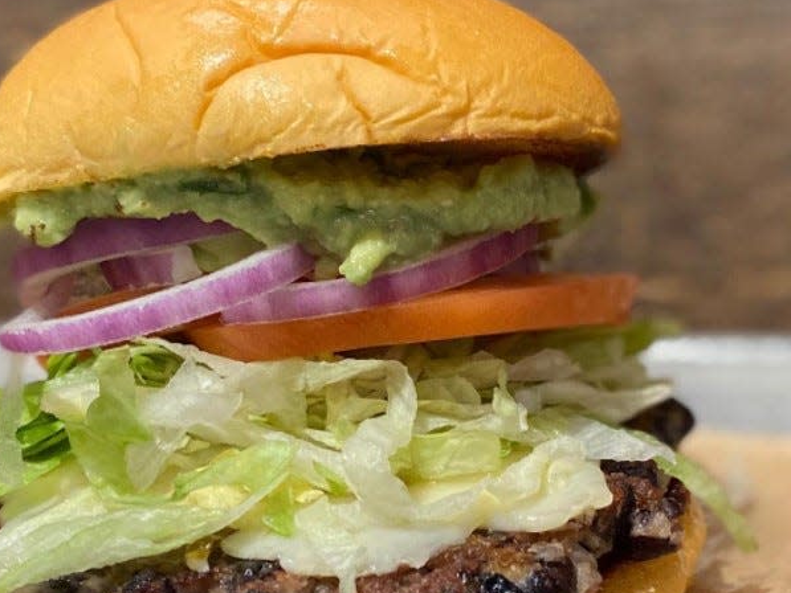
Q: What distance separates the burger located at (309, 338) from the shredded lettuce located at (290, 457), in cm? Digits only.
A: 1.9
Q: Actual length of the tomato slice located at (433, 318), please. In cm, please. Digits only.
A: 7.0
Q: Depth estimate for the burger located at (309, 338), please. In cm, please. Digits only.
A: 25.1
